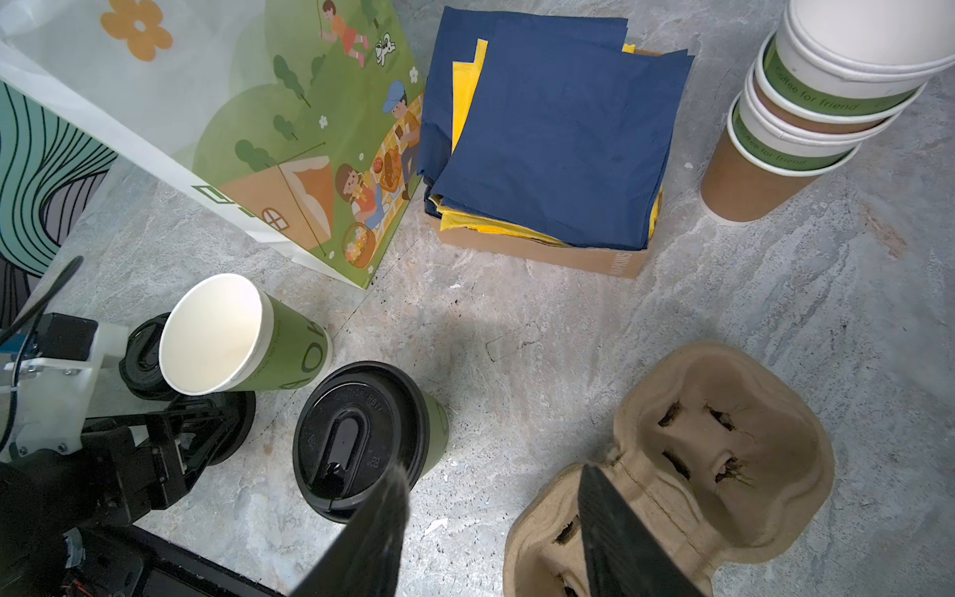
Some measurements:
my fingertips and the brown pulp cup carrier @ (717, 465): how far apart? About 22.3 cm.
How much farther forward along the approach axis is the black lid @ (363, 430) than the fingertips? About 8.4 cm.
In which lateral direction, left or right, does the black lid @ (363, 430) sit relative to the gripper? Left.
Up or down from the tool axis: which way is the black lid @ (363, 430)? Down.
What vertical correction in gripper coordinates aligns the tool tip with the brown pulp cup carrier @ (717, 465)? 12.0 cm down.
